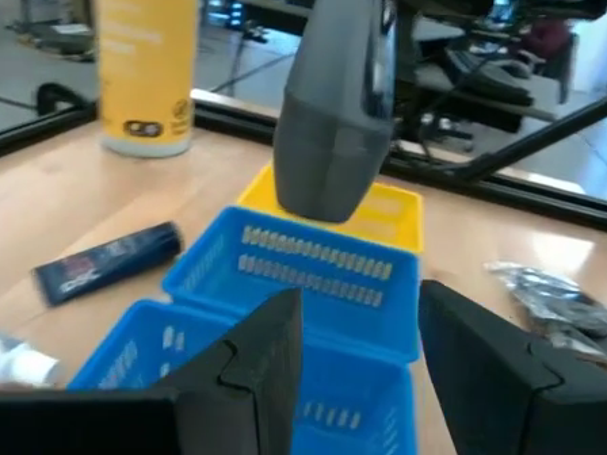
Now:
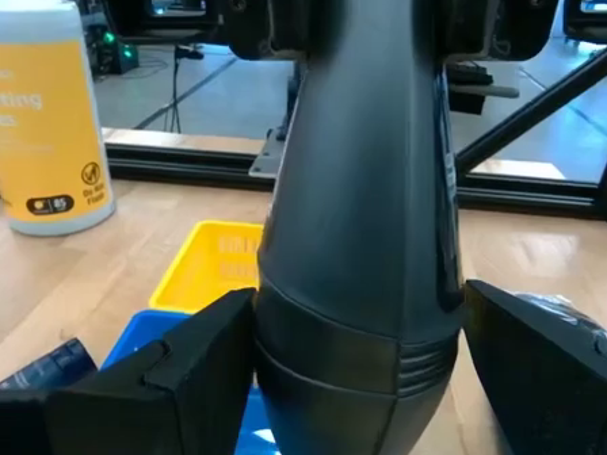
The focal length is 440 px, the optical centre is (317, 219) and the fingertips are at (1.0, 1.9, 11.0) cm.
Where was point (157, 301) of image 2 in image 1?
[241, 203]
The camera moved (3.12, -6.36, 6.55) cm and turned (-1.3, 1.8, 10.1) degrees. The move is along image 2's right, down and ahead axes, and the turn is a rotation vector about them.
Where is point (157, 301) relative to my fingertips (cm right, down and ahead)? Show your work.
Match in image 1: (241, 203)
Lens distortion: small
With the camera's turn undone = (241, 203) rotated by (1.3, -1.8, -10.1) degrees = (224, 208)
Shift in y = 208 - 301 = -93 px
Pixels from centre = 208 - 219 = -11 px
Depth = (focal length * move down - pixels from centre * move ahead) / shift = (440 * (-6.36) - (-11) * 6.55) / (-93) = (-2798.4 - (-72.05)) / (-93) = -2726.35 / (-93) = 29.3 cm
Right of the camera = (x - centre x) * depth / focal length = (157 - 317) * 29.3 / 440 = -10.7 cm
Down from the camera = (y - centre y) * depth / focal length = (301 - 219) * 29.3 / 440 = 5.5 cm
Offset = (right, down, depth) - fingertips = (-10.7, 5.5, 29.3) - (1.0, 1.9, 11.0) = (-11.7, 3.6, 18.3) cm
Between the fingers? no
